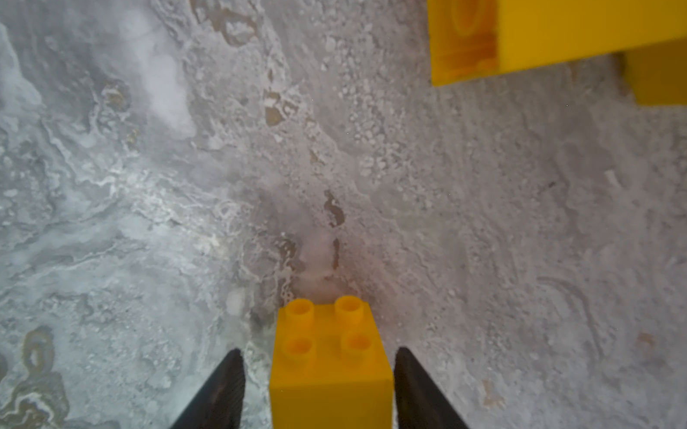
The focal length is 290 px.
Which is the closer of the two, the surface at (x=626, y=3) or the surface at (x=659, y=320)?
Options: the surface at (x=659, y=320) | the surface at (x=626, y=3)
the surface at (x=626, y=3)

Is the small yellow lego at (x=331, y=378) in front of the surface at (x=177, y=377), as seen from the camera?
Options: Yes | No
Yes

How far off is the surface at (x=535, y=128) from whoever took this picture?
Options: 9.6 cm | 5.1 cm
9.6 cm

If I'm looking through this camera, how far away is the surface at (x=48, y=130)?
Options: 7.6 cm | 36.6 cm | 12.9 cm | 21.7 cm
7.6 cm

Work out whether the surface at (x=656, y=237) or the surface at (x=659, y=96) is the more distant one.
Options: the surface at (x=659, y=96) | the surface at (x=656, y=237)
the surface at (x=656, y=237)

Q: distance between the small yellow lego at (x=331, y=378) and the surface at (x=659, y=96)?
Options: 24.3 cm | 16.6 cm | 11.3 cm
11.3 cm

